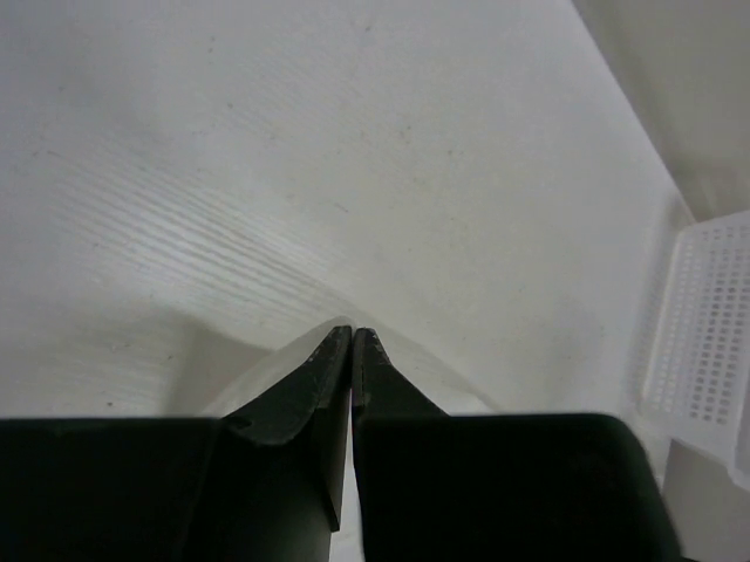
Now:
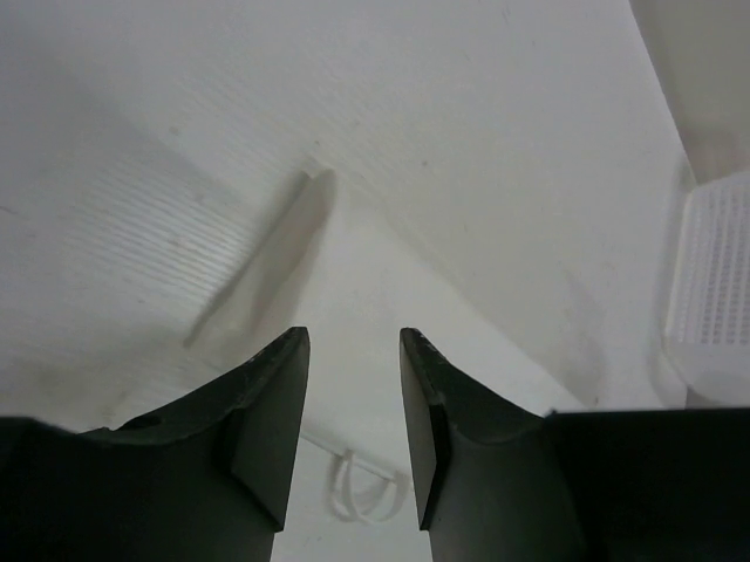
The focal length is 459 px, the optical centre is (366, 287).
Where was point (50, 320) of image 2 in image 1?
out of view
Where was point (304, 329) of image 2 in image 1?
on the gripper
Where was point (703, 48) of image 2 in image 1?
[683, 86]
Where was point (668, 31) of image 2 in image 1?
[642, 68]
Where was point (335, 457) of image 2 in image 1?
out of view
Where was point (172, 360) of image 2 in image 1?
out of view
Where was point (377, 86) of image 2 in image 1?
[193, 303]
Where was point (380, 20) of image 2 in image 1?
[191, 223]
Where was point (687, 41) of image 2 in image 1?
[664, 79]
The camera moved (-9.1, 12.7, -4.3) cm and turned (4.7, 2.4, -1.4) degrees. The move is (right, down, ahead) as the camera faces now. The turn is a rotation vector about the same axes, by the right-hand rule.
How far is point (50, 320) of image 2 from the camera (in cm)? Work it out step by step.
Match in image 1: out of view, so can't triangulate
Estimated depth ≈ 14.4 cm
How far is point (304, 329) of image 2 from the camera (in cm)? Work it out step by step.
Match in image 1: it moves with the camera, so can't triangulate
Estimated depth ≈ 14.7 cm
